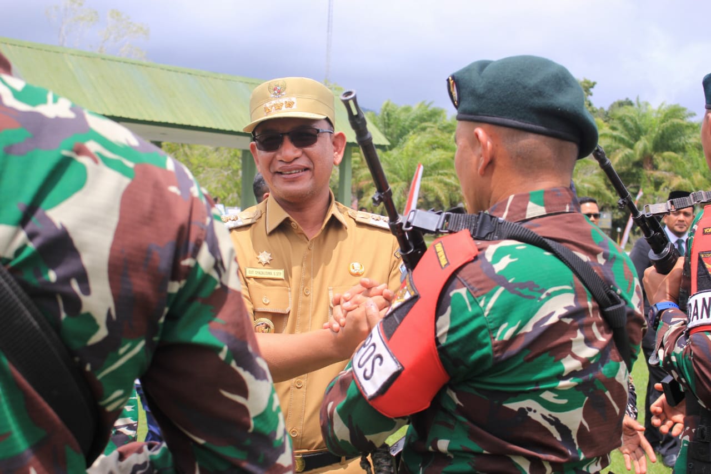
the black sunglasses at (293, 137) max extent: 14 cm.
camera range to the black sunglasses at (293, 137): 176 cm.
